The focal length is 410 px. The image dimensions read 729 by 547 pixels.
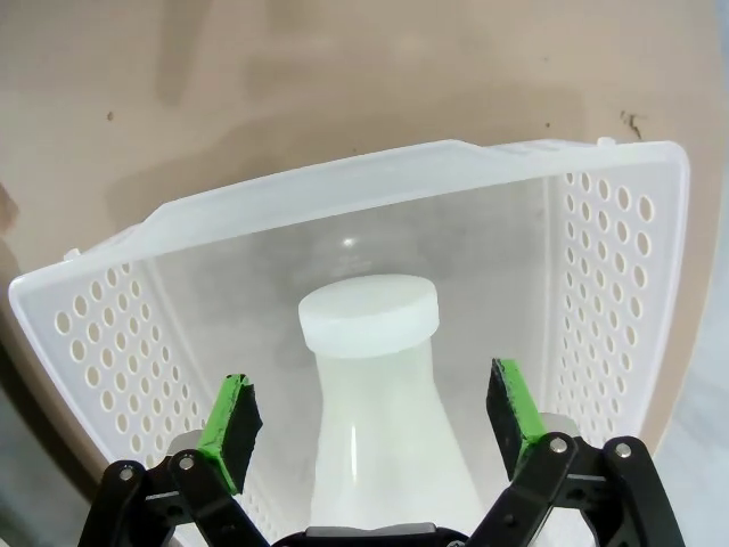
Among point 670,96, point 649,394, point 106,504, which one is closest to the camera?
point 106,504

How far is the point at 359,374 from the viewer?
5.32 inches

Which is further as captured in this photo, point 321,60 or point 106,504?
point 321,60

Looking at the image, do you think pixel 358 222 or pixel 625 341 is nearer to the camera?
pixel 625 341

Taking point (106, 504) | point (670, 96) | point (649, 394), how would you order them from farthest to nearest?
1. point (670, 96)
2. point (649, 394)
3. point (106, 504)

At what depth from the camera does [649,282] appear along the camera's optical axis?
0.111 metres

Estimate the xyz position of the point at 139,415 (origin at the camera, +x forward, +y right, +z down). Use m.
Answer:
(0.150, -0.095, 0.055)

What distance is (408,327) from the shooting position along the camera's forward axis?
0.133 meters

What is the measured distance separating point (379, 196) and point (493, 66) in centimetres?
9.8

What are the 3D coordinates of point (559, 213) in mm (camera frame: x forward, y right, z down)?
(166, 85, -31)

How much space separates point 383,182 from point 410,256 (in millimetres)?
91

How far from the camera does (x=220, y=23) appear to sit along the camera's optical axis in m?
0.131

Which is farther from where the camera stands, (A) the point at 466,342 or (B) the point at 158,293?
(A) the point at 466,342

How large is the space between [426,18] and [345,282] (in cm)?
11.3

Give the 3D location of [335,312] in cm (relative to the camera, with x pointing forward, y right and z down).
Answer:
(13.7, -1.0, 0.9)

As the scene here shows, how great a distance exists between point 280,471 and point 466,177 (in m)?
0.219

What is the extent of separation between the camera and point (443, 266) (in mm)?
180

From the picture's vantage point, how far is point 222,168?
157mm

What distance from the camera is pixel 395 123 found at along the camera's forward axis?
0.153m

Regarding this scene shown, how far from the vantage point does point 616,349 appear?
0.451 feet

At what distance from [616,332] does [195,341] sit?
188 mm

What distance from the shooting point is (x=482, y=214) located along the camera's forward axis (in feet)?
0.559

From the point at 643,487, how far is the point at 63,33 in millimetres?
258
